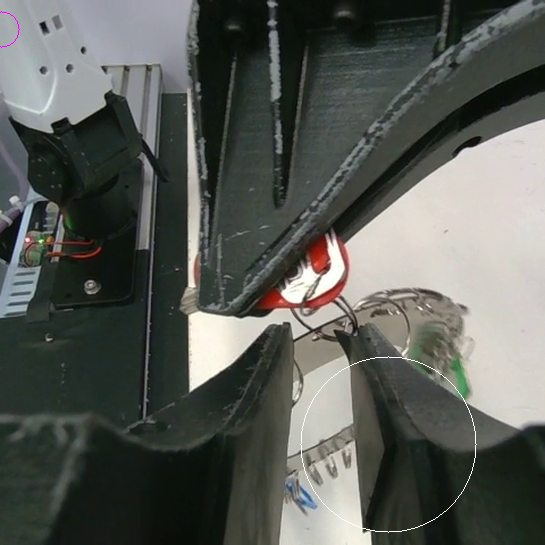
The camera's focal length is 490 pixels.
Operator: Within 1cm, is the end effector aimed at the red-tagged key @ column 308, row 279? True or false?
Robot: False.
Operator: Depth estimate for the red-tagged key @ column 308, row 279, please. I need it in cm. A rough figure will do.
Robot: 13cm.
